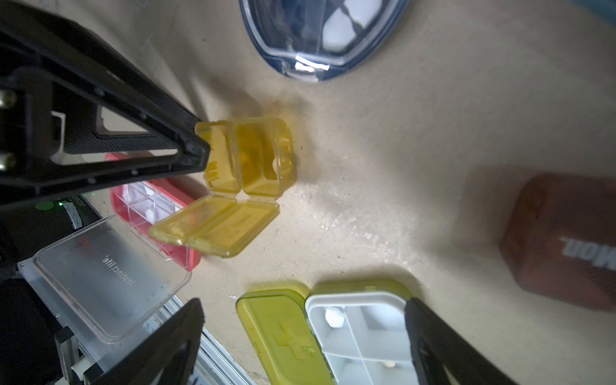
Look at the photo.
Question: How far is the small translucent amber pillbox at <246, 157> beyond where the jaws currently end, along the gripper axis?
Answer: In the gripper's forward direction, the gap from the tips to the small translucent amber pillbox at <246, 157> measures 5.2 centimetres.

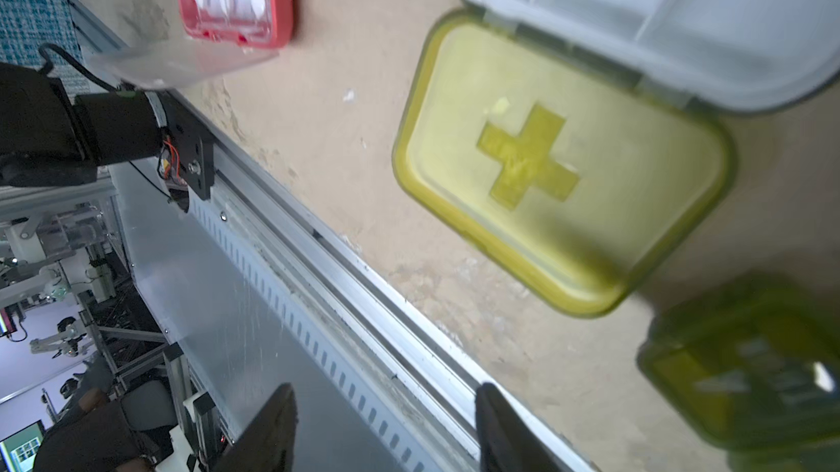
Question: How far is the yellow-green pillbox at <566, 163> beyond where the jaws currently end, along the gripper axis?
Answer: In the gripper's forward direction, the gap from the tips to the yellow-green pillbox at <566, 163> measures 5.1 centimetres.

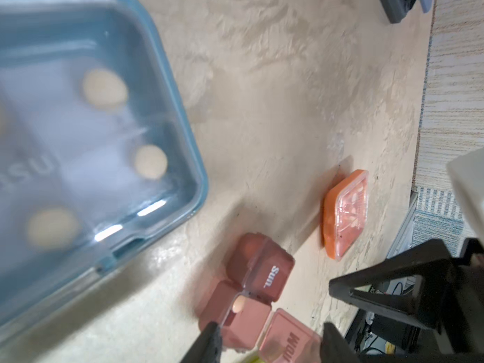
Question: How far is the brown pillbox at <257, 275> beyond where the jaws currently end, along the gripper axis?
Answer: In the gripper's forward direction, the gap from the tips to the brown pillbox at <257, 275> measures 3.2 centimetres.

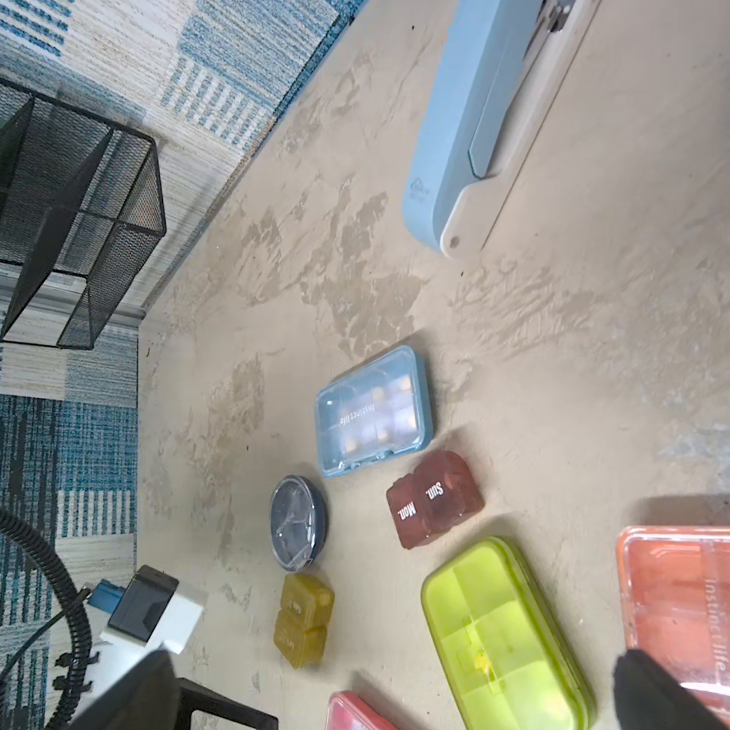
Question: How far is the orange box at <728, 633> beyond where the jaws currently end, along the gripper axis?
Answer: In the gripper's forward direction, the gap from the tips to the orange box at <728, 633> measures 6.9 centimetres.

